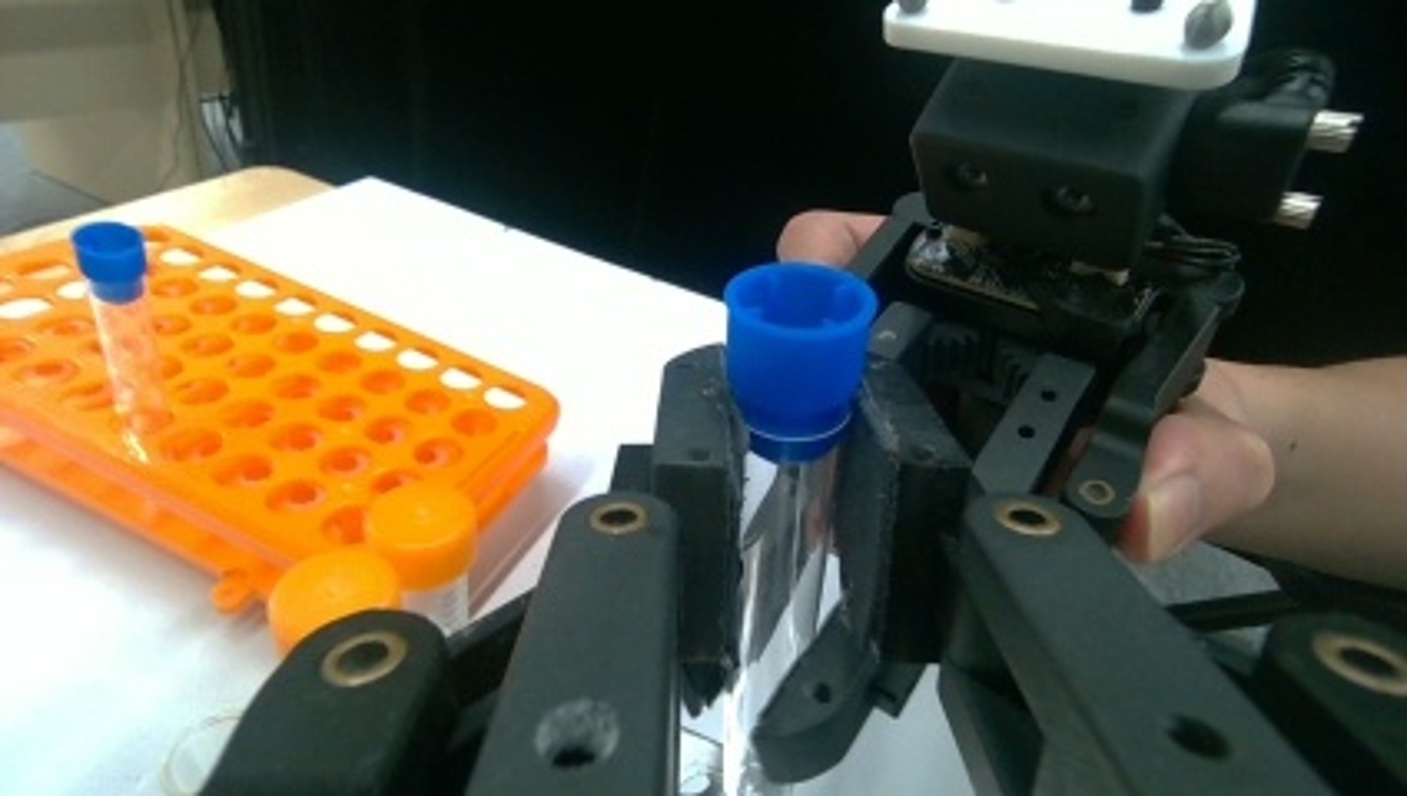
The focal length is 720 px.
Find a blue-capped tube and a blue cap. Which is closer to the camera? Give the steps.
Blue-capped tube: at (111, 247), depth: about 19.9 cm
Blue cap: at (804, 306), depth: about 9.4 cm
Compare the depths: 9.4 < 19.9
Answer: blue cap
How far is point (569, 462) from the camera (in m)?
0.353
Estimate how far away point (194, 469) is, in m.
0.238
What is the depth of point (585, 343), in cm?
44.0
